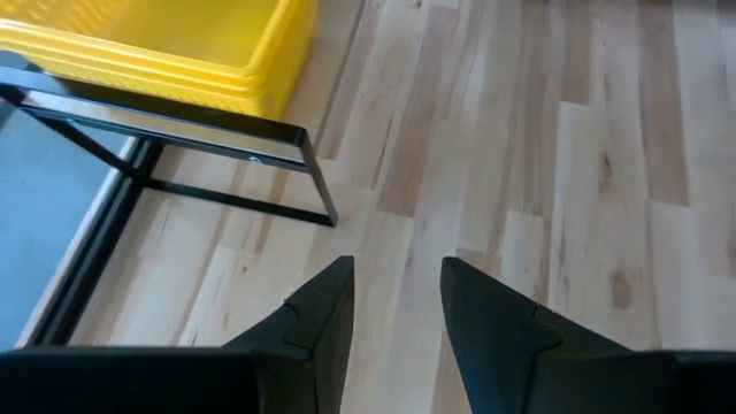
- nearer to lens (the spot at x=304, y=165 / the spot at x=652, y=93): The spot at x=304, y=165.
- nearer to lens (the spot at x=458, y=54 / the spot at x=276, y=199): The spot at x=276, y=199.
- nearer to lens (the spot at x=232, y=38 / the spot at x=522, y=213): The spot at x=232, y=38.
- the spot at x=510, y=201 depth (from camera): 37.3 centimetres.
